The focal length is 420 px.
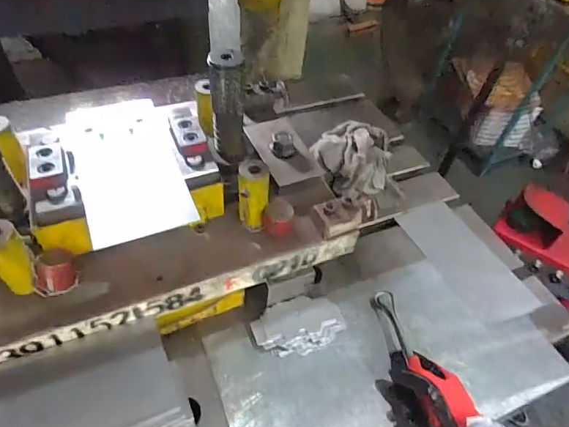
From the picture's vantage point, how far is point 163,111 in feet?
2.081

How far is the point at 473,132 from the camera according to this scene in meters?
2.351

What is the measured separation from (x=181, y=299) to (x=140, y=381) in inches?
4.90

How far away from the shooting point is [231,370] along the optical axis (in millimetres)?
591

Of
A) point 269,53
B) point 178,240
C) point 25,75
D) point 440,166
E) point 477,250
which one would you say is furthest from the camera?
point 25,75

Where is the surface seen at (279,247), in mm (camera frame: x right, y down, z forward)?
(-7, 47, 578)

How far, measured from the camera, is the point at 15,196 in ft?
1.757

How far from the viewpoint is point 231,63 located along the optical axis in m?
0.510

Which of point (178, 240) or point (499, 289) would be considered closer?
point (178, 240)

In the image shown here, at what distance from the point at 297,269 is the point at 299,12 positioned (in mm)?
672

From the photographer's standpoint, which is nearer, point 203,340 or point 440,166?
point 203,340

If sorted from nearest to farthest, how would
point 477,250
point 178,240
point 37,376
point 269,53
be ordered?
point 37,376
point 178,240
point 477,250
point 269,53

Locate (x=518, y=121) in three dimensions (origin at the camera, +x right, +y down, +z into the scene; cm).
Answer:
(126.8, -50.1, 228.2)

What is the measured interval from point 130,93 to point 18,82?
1112 millimetres

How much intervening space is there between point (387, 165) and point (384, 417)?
47.9 cm

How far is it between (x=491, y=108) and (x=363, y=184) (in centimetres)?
177.3

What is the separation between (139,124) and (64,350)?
1.040ft

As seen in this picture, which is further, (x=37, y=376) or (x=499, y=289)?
(x=499, y=289)

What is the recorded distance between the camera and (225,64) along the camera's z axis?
20.08 inches

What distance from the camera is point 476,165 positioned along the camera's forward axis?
245.0 centimetres

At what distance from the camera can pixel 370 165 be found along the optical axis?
0.826 m

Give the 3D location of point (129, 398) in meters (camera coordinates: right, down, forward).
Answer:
(-0.200, 0.239, 0.533)

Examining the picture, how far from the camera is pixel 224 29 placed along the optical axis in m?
1.081
